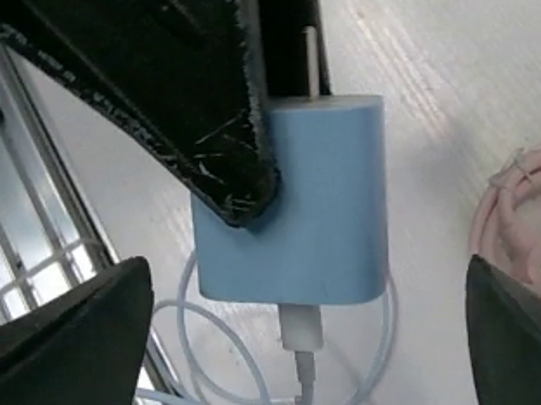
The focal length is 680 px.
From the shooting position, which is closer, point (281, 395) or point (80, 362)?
point (80, 362)

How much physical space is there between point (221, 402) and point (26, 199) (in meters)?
0.175

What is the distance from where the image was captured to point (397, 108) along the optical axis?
0.381 metres

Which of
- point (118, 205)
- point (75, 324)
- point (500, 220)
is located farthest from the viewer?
point (118, 205)

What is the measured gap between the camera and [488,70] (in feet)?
1.216

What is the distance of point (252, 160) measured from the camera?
0.437ft

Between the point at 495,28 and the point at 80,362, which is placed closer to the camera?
the point at 80,362

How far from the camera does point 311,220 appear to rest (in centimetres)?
13.9

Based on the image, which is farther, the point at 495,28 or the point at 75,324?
the point at 495,28

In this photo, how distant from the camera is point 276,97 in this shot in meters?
0.144

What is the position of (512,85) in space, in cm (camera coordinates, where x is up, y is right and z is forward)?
(6.5, 13.4, 36.5)

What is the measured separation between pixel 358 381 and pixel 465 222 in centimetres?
10.2

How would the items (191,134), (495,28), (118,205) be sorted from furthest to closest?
(118,205) → (495,28) → (191,134)

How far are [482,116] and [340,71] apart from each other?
3.39 inches

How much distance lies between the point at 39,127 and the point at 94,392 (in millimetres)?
357

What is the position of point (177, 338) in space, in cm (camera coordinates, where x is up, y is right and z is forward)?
(-7.7, -5.2, 39.2)

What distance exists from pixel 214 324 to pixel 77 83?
0.873 ft

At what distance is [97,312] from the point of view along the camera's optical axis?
12.1 cm

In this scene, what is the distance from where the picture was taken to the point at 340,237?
5.49 inches

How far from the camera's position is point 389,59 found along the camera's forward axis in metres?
0.388

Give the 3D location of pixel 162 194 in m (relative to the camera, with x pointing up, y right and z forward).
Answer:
(0.005, -0.064, 0.411)

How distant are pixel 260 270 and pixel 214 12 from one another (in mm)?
54

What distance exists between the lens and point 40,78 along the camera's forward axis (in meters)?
0.450
